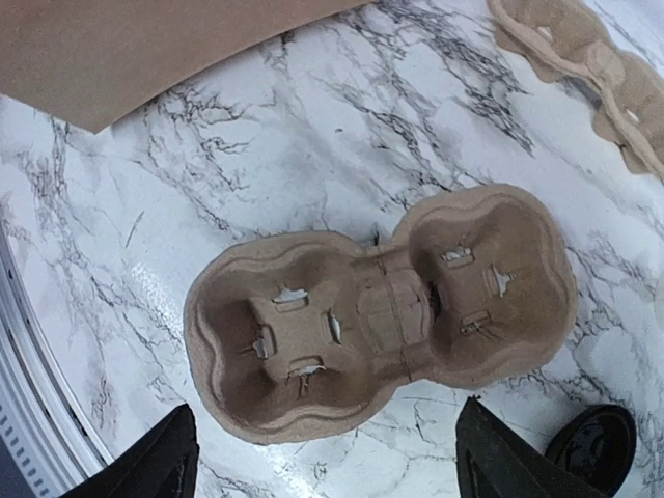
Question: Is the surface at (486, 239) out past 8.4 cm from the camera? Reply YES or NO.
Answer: YES

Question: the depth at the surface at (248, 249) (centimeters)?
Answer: about 17.8 cm

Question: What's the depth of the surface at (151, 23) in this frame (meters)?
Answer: about 0.159 m

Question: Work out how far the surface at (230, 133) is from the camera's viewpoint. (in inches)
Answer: about 9.4 in

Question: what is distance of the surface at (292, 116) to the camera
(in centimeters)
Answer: about 23.9 cm

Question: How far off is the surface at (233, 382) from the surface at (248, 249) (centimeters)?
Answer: about 7.3 cm

